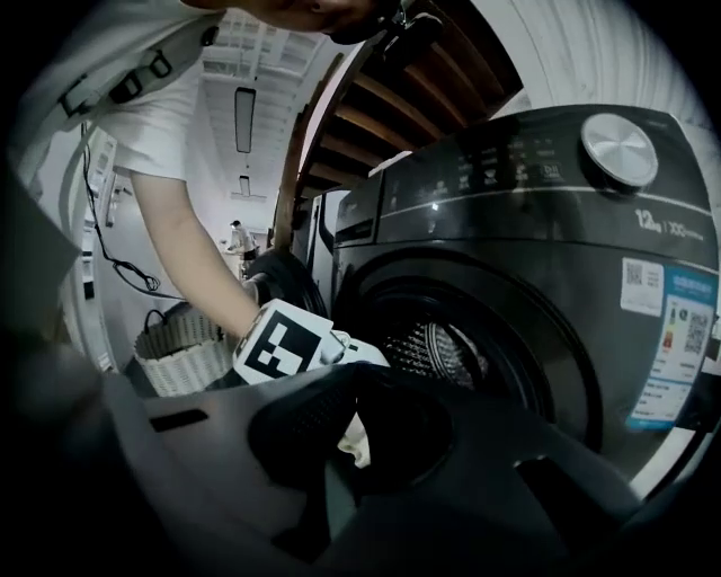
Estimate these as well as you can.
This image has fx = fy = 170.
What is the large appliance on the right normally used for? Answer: It is normally used for washing clothes.
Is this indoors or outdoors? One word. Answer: Indoors
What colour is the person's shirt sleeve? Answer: The person's shirt sleeve is white.
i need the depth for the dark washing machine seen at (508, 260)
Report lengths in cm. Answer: 10.6 centimeters from the camera.
